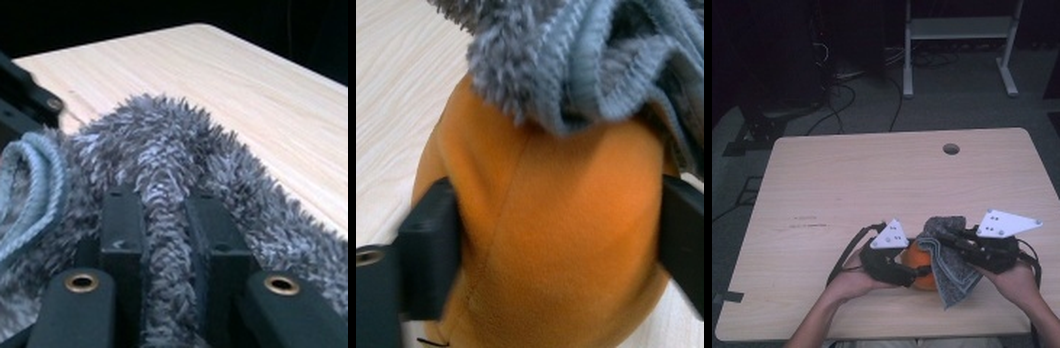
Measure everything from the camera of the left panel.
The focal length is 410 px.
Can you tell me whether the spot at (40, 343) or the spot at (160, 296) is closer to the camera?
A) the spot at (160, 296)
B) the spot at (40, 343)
B) the spot at (40, 343)
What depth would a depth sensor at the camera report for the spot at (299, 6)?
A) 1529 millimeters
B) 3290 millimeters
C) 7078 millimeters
A) 1529 millimeters
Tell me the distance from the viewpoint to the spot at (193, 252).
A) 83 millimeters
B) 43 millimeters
A) 83 millimeters
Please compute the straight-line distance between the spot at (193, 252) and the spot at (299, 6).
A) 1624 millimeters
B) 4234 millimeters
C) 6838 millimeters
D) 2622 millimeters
A) 1624 millimeters
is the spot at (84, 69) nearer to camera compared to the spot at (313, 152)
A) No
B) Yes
A) No
